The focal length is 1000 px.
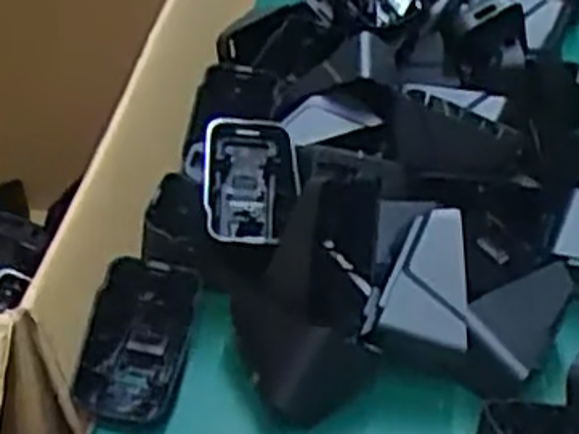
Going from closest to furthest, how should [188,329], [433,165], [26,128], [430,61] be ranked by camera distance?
[188,329] → [433,165] → [430,61] → [26,128]

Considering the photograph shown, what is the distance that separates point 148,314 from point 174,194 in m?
0.065

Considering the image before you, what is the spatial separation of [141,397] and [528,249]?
208mm

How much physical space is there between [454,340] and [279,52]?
0.761 feet

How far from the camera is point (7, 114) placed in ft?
2.806

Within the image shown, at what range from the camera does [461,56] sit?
1.919 ft

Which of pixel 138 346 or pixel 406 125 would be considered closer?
pixel 138 346

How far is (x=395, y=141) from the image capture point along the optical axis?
20.72 inches

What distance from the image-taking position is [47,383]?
1.348 ft

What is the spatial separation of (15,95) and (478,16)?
443 mm

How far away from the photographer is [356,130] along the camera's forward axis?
20.78 inches

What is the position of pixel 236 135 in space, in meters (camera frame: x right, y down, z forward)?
(-0.026, -0.040, 0.491)

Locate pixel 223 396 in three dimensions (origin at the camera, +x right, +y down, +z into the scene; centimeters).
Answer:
(-2.9, 7.9, 44.4)

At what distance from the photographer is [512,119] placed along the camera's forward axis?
543mm

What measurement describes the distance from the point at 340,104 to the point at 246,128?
0.065m

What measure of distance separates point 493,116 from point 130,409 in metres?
0.254

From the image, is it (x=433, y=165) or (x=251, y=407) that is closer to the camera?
(x=251, y=407)

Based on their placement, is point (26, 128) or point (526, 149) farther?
point (26, 128)

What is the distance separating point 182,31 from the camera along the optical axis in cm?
98.0

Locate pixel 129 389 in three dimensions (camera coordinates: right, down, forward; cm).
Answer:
(-7.1, 7.6, 44.4)

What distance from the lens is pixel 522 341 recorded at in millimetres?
446

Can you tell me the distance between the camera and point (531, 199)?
1.672 feet

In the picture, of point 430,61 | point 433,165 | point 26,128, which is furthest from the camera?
point 26,128
